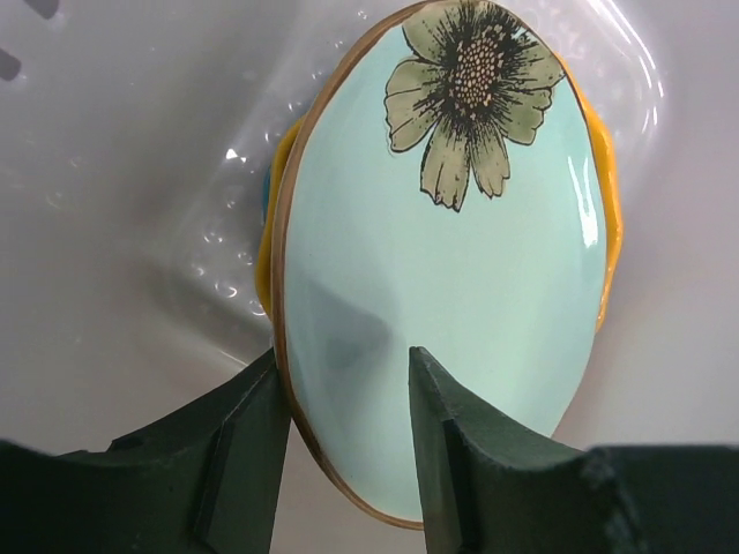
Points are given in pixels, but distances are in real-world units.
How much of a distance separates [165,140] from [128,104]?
0.063ft

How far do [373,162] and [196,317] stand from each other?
0.410 feet

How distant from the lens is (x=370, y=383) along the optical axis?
0.15 meters

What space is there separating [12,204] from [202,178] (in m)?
0.07

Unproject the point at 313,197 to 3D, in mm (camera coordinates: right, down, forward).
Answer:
(-18, -24, 128)

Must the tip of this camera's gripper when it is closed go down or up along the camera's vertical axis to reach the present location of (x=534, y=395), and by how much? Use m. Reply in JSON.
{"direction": "down", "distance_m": 0.027}

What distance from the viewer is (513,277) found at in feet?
0.60

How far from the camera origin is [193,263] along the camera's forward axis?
20.8 centimetres

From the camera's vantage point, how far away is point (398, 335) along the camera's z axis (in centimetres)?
15.5

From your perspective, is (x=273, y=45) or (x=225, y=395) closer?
(x=225, y=395)

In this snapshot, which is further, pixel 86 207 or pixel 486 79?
pixel 86 207

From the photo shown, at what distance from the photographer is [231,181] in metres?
0.21

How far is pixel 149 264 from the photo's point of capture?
0.20 m

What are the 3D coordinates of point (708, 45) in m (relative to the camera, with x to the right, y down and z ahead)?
(0.174, -0.124, 0.234)

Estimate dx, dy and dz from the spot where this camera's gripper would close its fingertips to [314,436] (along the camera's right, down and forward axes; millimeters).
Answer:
(-11, 23, -13)

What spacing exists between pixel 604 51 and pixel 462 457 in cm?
26.9

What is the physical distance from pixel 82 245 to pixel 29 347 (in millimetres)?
51

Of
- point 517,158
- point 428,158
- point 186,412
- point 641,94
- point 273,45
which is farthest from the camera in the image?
point 641,94

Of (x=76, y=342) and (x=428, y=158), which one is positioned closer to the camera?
(x=428, y=158)

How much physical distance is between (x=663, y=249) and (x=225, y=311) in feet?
0.78

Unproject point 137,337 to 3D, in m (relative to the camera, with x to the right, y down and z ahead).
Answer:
(-0.111, 0.026, 0.207)

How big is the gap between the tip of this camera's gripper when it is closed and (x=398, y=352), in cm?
1.7

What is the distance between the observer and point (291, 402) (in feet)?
0.43

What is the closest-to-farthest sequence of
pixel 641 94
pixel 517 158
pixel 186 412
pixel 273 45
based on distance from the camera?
pixel 186 412 < pixel 517 158 < pixel 273 45 < pixel 641 94

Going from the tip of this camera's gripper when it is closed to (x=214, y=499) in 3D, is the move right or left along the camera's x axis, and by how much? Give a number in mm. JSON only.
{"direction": "left", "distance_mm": 18}

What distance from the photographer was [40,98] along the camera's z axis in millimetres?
176

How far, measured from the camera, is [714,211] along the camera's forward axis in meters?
0.24
